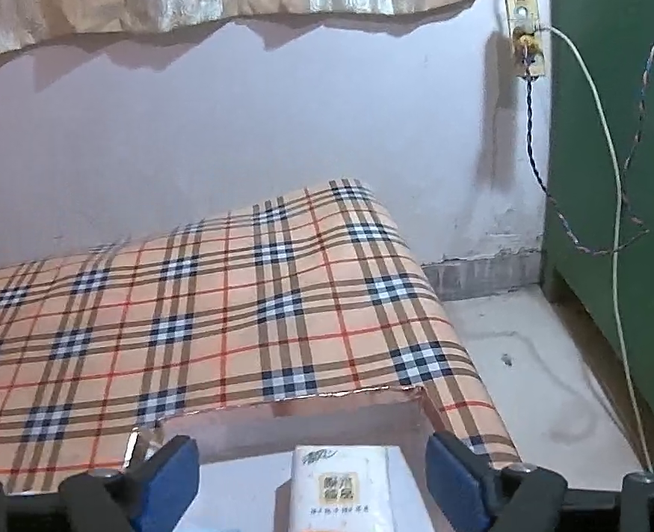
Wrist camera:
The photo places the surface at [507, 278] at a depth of 1216 mm.
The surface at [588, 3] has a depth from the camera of 789 mm.
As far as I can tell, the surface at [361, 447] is 310 mm from the camera.
